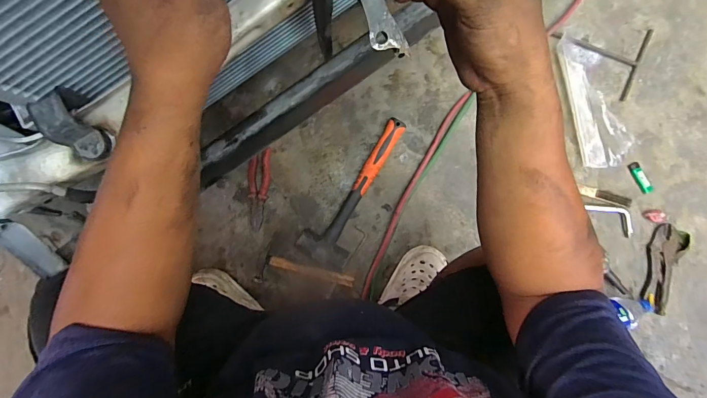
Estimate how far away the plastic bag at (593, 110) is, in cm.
85.4
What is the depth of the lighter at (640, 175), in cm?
86.5
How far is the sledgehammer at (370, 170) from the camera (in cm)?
85.0
